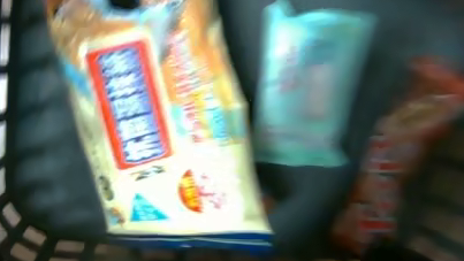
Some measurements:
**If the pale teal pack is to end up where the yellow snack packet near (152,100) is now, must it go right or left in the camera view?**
left

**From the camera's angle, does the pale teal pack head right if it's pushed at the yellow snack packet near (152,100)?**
no

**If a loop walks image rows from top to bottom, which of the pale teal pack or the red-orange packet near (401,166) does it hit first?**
the pale teal pack

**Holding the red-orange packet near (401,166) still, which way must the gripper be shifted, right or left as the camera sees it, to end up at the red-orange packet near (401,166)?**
right

